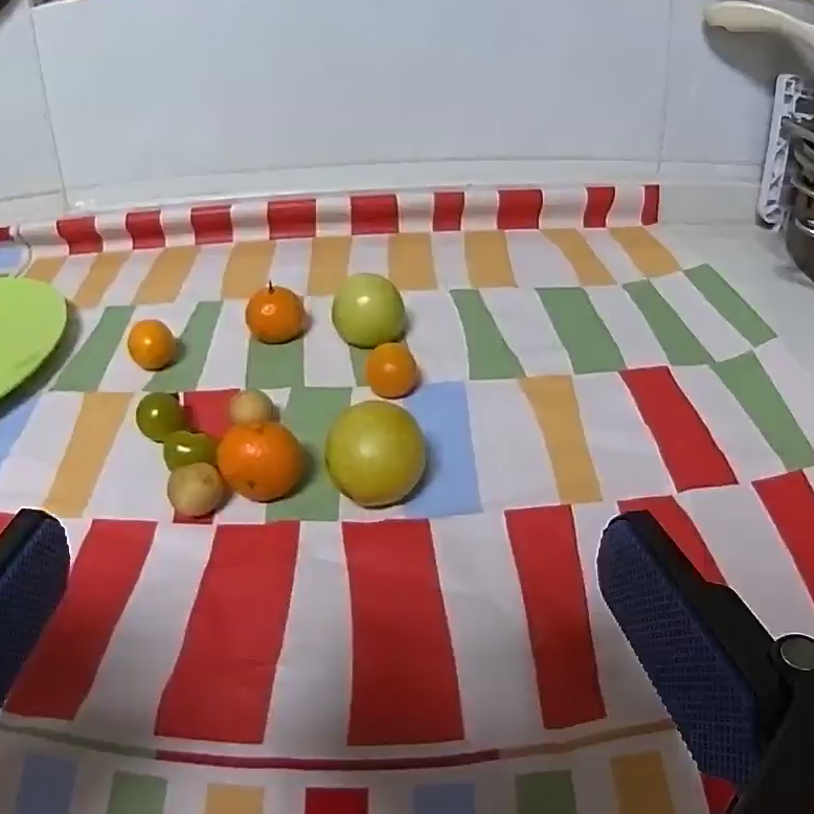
deeper of the green apple at 367,312 and the small orange at 263,462 - the green apple
the small orange at 263,462 est. width - 4.3cm
dist the green apple at 367,312 to the small orange at 263,462 - 14.6cm
